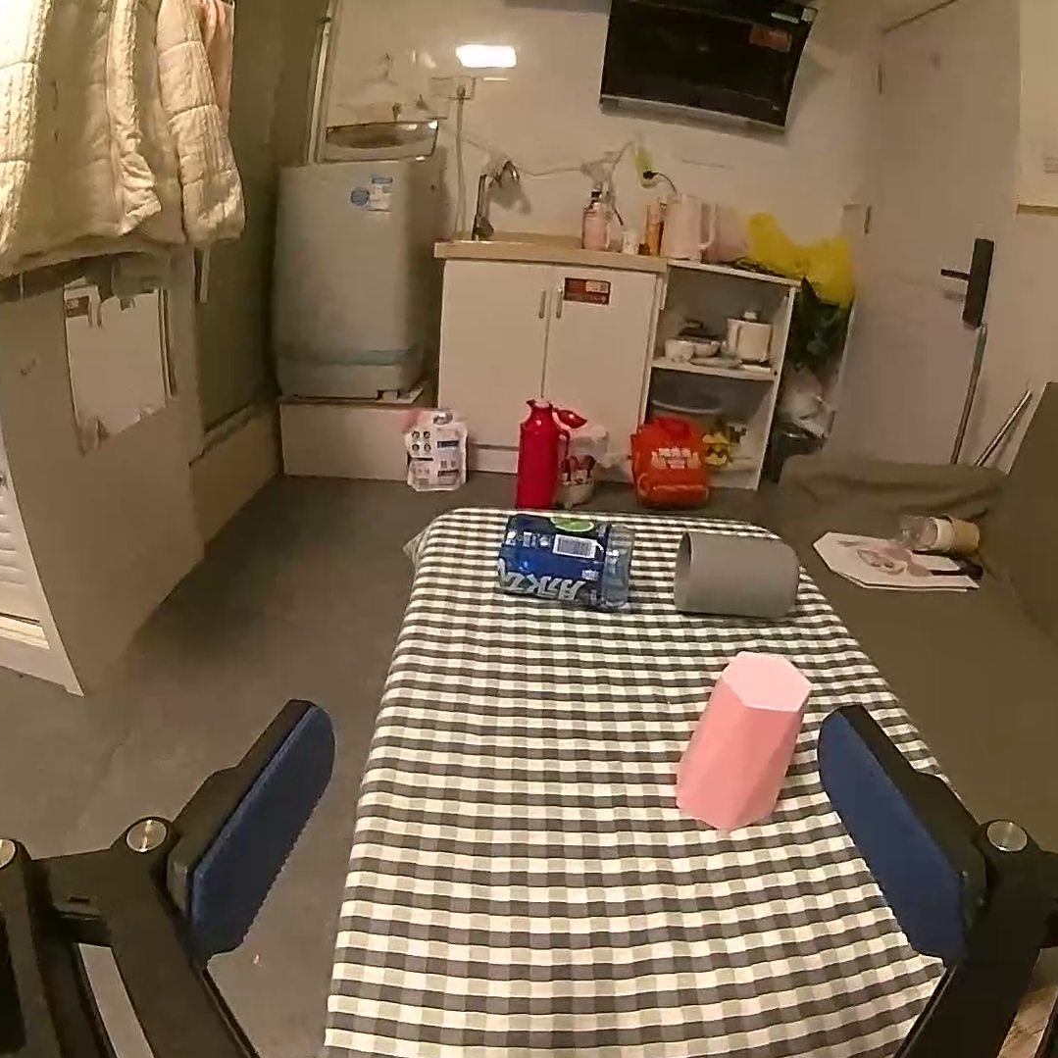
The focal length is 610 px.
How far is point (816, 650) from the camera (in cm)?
49.2
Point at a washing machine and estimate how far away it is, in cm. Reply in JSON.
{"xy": [359, 218], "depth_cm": 158.7}
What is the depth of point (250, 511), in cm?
169.4
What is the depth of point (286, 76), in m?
1.460
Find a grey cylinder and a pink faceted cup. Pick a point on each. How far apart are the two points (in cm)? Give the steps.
Grey cylinder: at (740, 577), depth ≈ 49.9 cm
Pink faceted cup: at (740, 749), depth ≈ 30.3 cm
Offset across the image ≈ 9.6 cm
Depth offset = 49.9 - 30.3 = 19.6 cm
Straight-line distance = sqrt(offset across the image^2 + depth offset^2) = sqrt(9.6^2 + 19.6^2) = 21.8 cm
